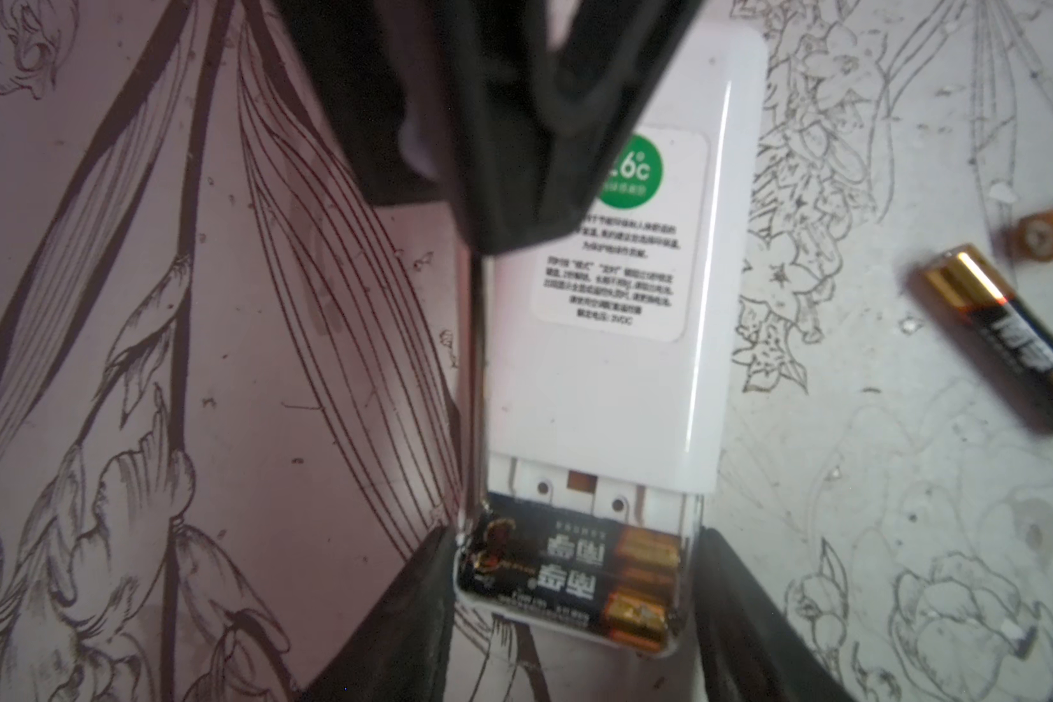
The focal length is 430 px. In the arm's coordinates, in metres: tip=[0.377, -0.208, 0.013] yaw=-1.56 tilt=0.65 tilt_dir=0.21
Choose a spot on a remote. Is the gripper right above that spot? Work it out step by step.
Remote: pixel (621, 368)
Going straight down, the gripper lands at: (569, 559)
Error right in the picture ~ 0.012 m
Error up in the picture ~ 0.039 m
Picture right, in the arm's axes = (cos(yaw), sin(yaw)) = (cos(-1.56), sin(-1.56)) = (0.011, -1.000)
Picture up, in the arm's axes = (-sin(yaw), cos(yaw)) = (1.000, 0.011)
Move = error right * picture right + error up * picture up = 0.012 * (0.011, -1.000) + 0.039 * (1.000, 0.011) = (0.039, -0.012) m
Goal = tip + move = (0.377, -0.208) + (0.039, -0.012) = (0.416, -0.220) m
Distance to move = sqrt(0.039**2 + (-0.012)**2) = 0.041 m
Lined up (within 0.02 m)? 0.041 >= 0.02, so no
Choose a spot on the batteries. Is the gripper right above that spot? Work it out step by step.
Batteries: pixel (1024, 341)
Going straight down, the gripper lands at: (569, 559)
Error right in the picture ~ 0.094 m
Error up in the picture ~ 0.043 m
Picture right, in the arm's axes = (cos(yaw), sin(yaw)) = (cos(-1.56), sin(-1.56)) = (0.011, -1.000)
Picture up, in the arm's axes = (-sin(yaw), cos(yaw)) = (1.000, 0.011)
Move = error right * picture right + error up * picture up = 0.094 * (0.011, -1.000) + 0.043 * (1.000, 0.011) = (0.044, -0.094) m
Goal = tip + move = (0.377, -0.208) + (0.044, -0.094) = (0.421, -0.302) m
Distance to move = sqrt(0.044**2 + (-0.094)**2) = 0.104 m
Lined up (within 0.02 m)? 0.104 >= 0.02, so no
